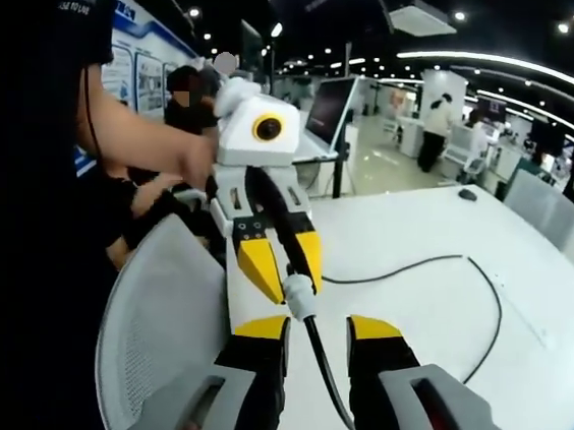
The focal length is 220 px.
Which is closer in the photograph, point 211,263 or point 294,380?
point 294,380

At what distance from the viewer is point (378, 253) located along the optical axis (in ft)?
1.51

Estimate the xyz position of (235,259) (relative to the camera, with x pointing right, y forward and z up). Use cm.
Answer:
(-11.4, 45.8, -9.8)

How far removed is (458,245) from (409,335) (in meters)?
0.35

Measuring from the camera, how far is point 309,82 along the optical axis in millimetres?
4378

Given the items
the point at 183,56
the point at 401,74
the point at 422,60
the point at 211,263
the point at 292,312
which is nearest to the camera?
the point at 292,312

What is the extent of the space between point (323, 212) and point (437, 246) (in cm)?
33.7

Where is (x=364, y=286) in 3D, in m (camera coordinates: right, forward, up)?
(0.149, 0.384, -0.140)

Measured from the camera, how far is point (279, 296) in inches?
5.31

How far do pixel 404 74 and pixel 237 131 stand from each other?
249.76 inches

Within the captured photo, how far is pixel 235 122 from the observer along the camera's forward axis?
0.528 ft

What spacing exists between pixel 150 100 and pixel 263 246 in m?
2.85

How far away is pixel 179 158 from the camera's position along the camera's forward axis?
237 millimetres

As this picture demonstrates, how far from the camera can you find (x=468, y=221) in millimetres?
552

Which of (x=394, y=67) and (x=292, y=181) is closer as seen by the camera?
(x=292, y=181)

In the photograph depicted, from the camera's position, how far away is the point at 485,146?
1.93m

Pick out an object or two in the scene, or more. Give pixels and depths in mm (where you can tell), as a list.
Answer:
- gland (298,294): 130 mm
- cable (321,360)

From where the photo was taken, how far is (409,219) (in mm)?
577
